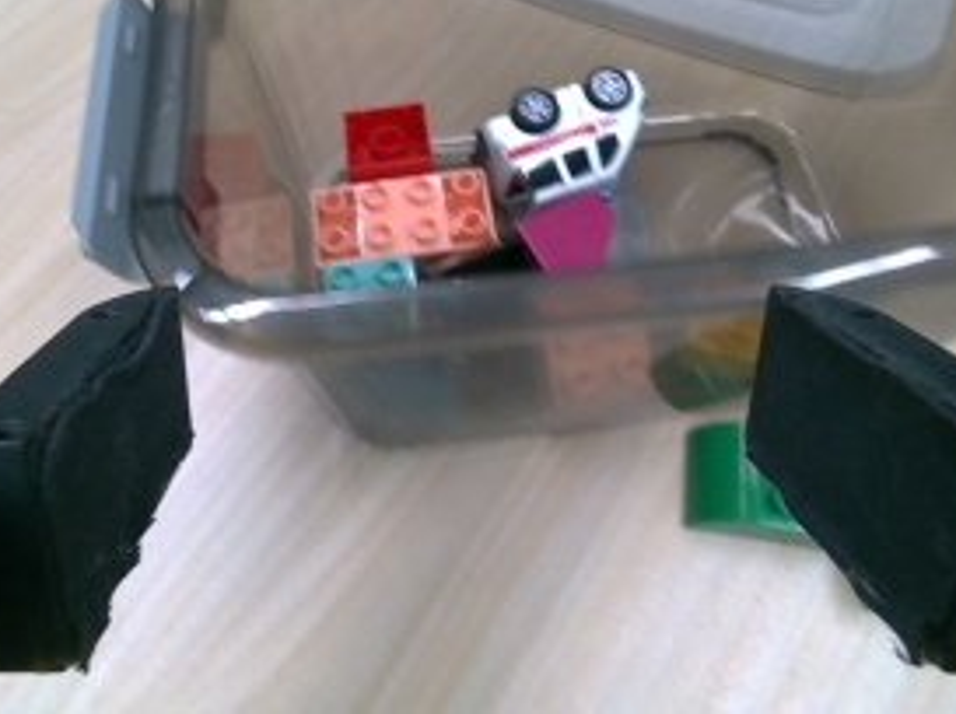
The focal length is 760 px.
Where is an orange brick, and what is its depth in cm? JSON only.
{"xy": [404, 215], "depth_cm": 27.3}
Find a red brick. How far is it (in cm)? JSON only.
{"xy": [390, 141], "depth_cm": 29.0}
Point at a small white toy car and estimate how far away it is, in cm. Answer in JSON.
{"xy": [565, 134], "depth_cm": 26.4}
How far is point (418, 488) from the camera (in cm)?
25.2
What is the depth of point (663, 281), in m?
0.137
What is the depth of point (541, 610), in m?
0.232
